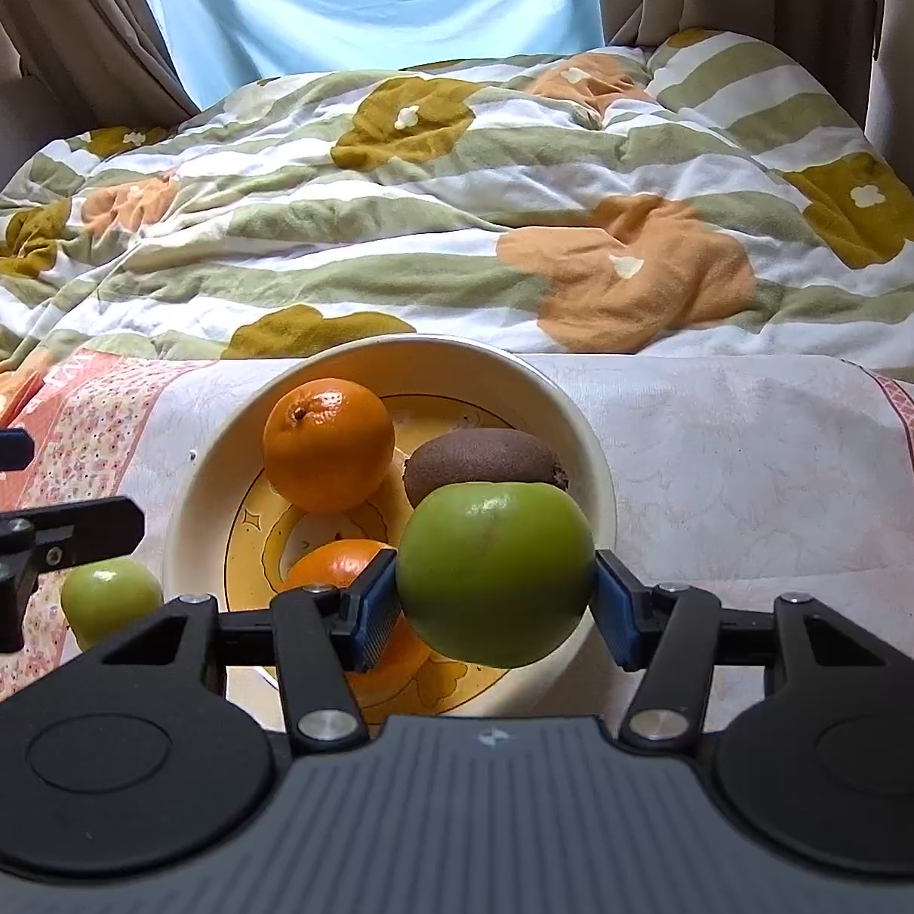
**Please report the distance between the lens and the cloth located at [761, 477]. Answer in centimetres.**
23.9

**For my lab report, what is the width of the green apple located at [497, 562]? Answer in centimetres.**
4.4

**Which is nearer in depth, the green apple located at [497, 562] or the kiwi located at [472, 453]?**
green apple

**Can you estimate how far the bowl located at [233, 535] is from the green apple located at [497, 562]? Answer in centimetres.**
19.1

